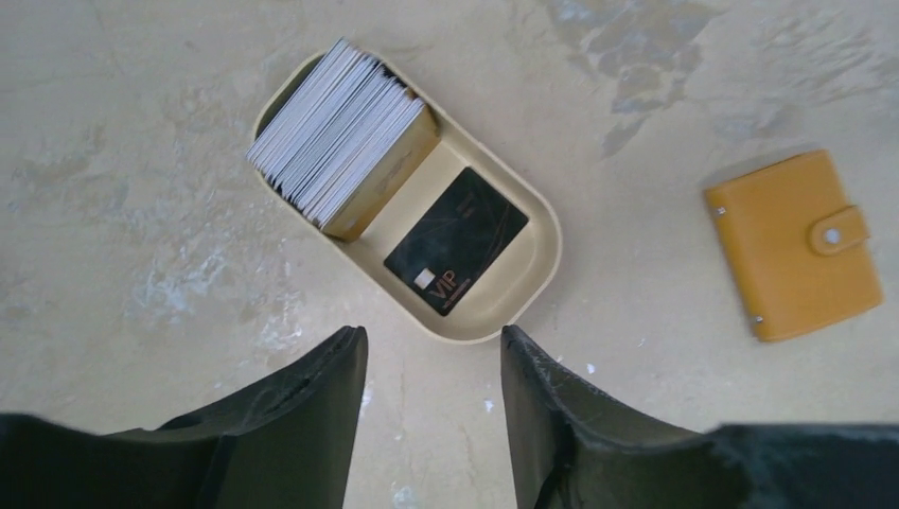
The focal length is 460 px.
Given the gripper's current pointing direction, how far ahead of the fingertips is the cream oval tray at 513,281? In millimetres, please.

About 110 mm

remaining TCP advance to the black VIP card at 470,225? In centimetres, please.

About 13.4 cm

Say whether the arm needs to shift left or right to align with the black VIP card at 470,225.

Right

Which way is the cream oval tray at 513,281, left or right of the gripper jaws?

Right

